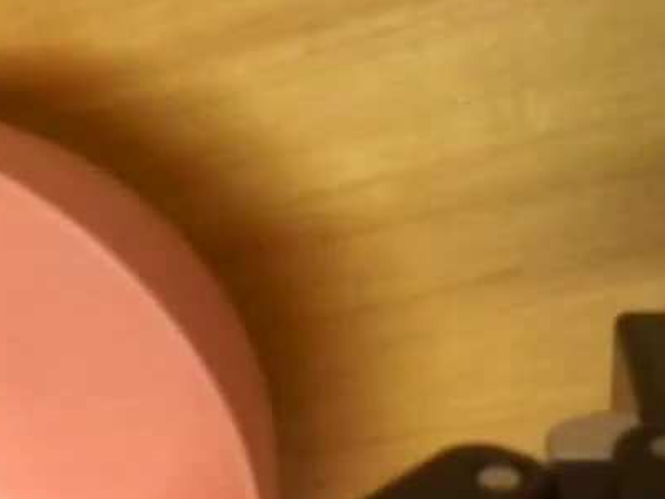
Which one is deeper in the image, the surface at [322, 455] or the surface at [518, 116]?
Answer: surface at [322, 455]
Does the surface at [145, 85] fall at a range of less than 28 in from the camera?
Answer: Yes
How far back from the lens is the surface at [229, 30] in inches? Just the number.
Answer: 11.2
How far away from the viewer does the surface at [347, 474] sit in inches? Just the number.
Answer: 12.7
